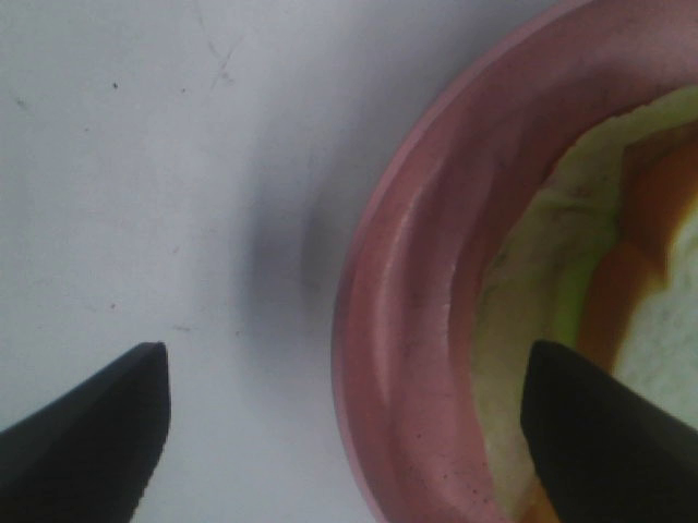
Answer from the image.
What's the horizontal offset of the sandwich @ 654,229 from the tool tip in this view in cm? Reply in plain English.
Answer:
The side offset from the fingertips to the sandwich @ 654,229 works out to 7.7 cm to the right.
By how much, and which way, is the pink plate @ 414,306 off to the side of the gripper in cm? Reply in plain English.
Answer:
For the fingers to line up with the pink plate @ 414,306, the hand should shift 2.2 cm to the right.
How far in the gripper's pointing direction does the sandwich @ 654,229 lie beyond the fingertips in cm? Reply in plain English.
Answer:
Along where the gripper points, the separation between its tips and the sandwich @ 654,229 is 2.6 cm.
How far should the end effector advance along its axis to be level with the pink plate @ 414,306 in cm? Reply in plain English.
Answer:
Counting only the direction the gripper points, the pink plate @ 414,306 is ahead of the jaw tips by 5.5 cm.
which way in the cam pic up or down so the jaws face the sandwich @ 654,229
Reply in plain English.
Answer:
As shown by the wrist cam, the gripper reaches the sandwich @ 654,229 in aim by moving up.
